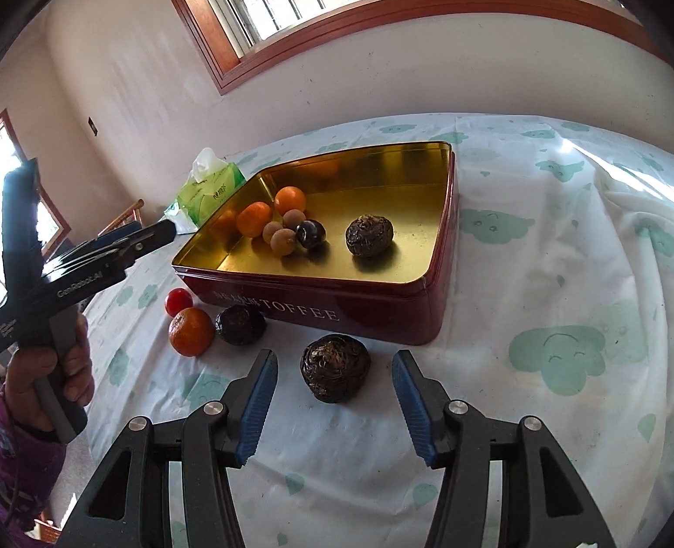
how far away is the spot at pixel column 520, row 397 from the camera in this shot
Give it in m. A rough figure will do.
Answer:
Depth: 0.10 m.
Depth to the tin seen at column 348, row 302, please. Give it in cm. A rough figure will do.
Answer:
Estimated at 14 cm.
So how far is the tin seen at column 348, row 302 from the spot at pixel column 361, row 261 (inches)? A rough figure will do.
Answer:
I'd say 3 in.
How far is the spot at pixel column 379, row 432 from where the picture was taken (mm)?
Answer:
Somewhere near 116 mm.
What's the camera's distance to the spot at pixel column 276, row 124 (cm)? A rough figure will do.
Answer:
Somewhere near 77 cm.
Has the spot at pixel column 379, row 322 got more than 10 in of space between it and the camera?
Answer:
No.
